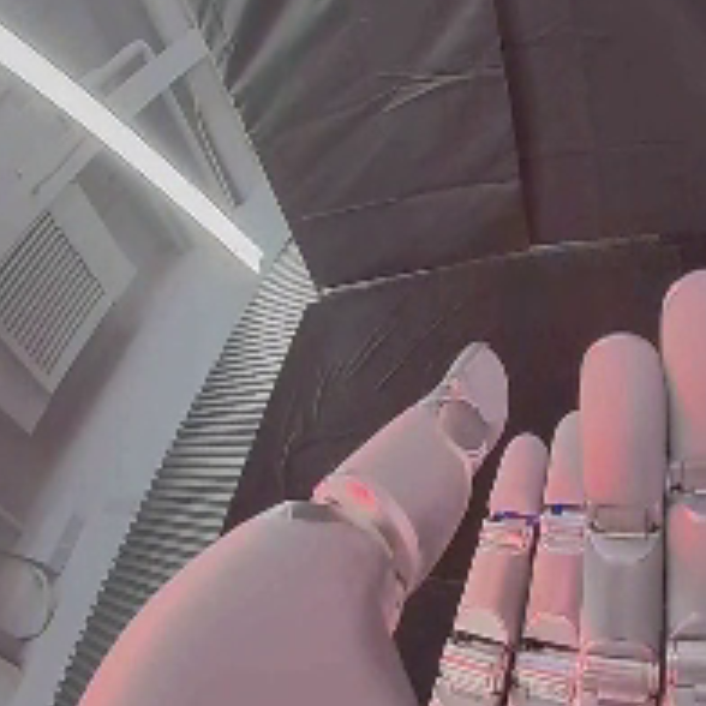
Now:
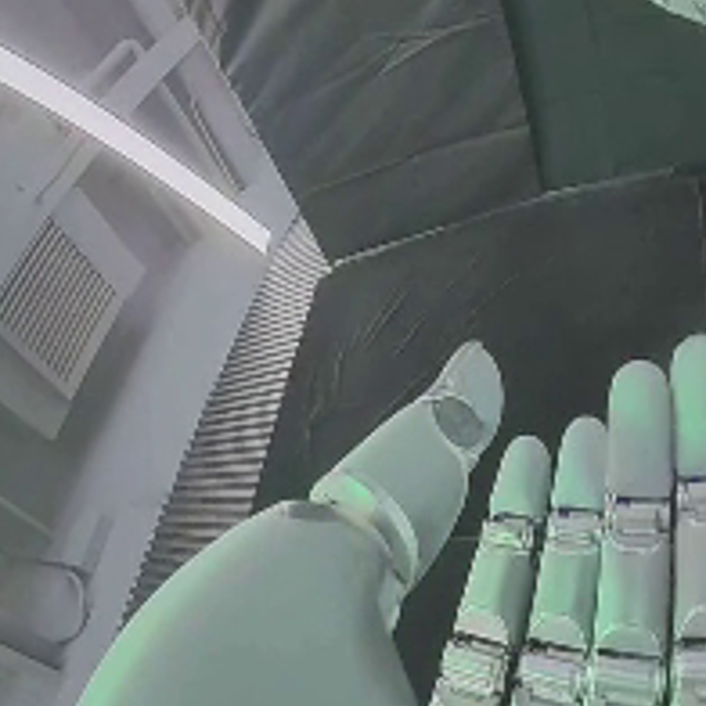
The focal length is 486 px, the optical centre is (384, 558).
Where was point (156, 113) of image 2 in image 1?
[160, 119]
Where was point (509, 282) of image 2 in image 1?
[491, 331]
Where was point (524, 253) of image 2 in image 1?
[507, 304]
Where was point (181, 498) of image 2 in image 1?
[154, 507]
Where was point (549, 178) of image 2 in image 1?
[537, 232]
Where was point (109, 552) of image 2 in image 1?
[78, 553]
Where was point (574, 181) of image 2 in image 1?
[561, 238]
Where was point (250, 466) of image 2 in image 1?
[225, 483]
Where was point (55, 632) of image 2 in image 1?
[18, 627]
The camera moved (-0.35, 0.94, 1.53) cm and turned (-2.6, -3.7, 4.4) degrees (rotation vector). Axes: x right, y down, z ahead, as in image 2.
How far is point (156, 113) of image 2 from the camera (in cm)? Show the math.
Match in image 1: (160, 119)
Lens distortion: too large to triangulate
Depth: about 187.5 cm
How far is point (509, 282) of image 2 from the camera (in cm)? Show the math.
Match in image 1: (491, 331)
Lens distortion: too large to triangulate
Depth: about 104.4 cm
